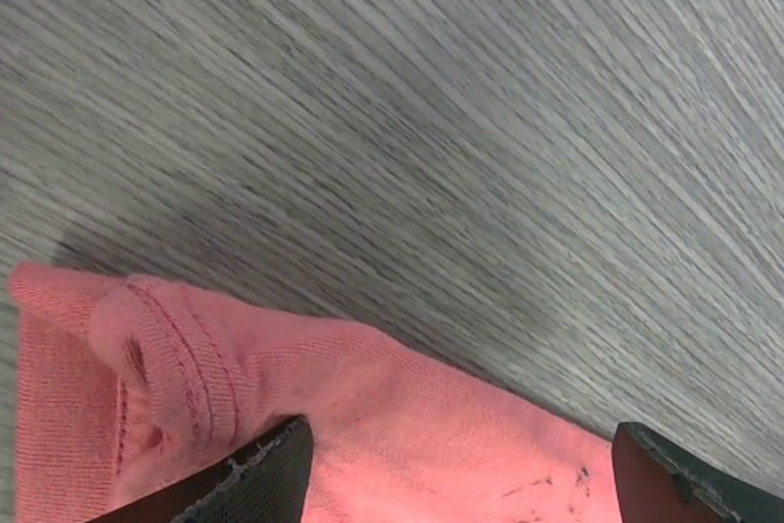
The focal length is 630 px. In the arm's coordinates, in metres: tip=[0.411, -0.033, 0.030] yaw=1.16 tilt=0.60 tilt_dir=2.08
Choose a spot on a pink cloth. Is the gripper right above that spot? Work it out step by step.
Pink cloth: pixel (430, 448)
Spot straight below the gripper: (447, 409)
Error right in the image ~ -0.005 m
Error up in the image ~ -0.011 m
Image right, in the arm's axes = (cos(yaw), sin(yaw)) = (cos(1.16), sin(1.16)) = (0.399, 0.917)
Image up, in the arm's axes = (-sin(yaw), cos(yaw)) = (-0.917, 0.399)
Move = error right * image right + error up * image up = -0.005 * (0.399, 0.917) + (-0.011) * (-0.917, 0.399) = (0.008, -0.009) m
Target = tip + move = (0.411, -0.033) + (0.008, -0.009) = (0.419, -0.042) m
Length of the move = sqrt(0.008**2 + (-0.009)**2) = 0.012 m
Lined up (within 0.02 m)? 0.012 < 0.02, so yes
